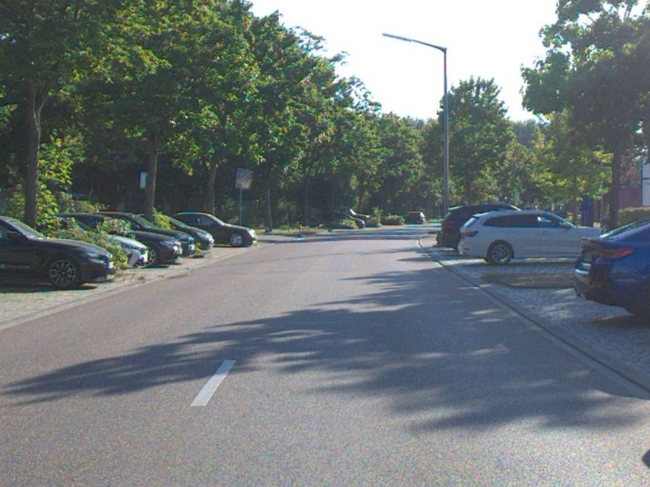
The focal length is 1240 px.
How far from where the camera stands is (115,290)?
27559 millimetres

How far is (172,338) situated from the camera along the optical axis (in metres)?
15.5

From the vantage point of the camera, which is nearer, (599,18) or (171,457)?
(171,457)

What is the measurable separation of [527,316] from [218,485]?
11737 millimetres

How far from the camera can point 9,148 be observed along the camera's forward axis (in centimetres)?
5314

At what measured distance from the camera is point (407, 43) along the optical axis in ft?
175

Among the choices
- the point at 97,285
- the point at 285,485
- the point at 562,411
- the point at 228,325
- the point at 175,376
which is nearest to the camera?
the point at 285,485

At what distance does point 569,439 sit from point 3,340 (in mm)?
9825

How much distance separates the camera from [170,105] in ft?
139

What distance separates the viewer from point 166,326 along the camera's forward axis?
17220mm

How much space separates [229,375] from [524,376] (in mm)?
2740

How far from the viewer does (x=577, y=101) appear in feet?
85.1

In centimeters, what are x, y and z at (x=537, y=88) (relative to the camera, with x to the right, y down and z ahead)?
(453, -315, 2623)

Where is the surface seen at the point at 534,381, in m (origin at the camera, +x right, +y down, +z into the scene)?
(1.90, 1.20, 11.25)

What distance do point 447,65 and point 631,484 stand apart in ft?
156

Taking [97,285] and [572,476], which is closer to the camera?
[572,476]

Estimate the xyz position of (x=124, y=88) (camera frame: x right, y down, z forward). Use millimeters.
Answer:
(-7369, -5435, 46201)

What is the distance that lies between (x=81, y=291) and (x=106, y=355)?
13284 millimetres

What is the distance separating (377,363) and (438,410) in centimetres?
292

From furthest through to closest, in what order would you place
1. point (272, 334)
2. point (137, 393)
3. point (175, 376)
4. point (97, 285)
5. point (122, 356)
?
1. point (97, 285)
2. point (272, 334)
3. point (122, 356)
4. point (175, 376)
5. point (137, 393)

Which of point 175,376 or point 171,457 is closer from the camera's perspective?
point 171,457

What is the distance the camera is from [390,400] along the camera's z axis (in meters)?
10.1

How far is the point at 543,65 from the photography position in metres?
25.5
